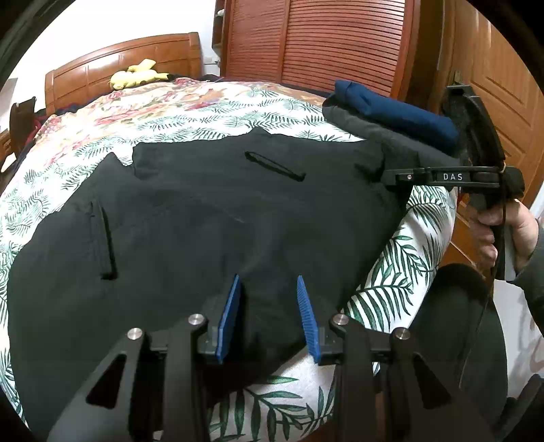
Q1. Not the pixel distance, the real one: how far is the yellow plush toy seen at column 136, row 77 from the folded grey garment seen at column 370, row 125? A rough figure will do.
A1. 1.65 m

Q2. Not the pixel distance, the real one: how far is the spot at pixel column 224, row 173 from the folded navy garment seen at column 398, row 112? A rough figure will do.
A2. 0.38 m

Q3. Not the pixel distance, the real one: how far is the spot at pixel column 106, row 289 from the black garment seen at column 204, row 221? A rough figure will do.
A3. 0.09 m

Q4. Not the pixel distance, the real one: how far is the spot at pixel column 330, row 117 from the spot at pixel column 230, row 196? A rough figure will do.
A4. 0.43 m

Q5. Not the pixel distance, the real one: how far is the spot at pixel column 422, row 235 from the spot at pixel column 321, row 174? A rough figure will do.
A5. 0.16 m

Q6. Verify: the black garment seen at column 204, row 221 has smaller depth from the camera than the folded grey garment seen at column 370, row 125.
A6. yes

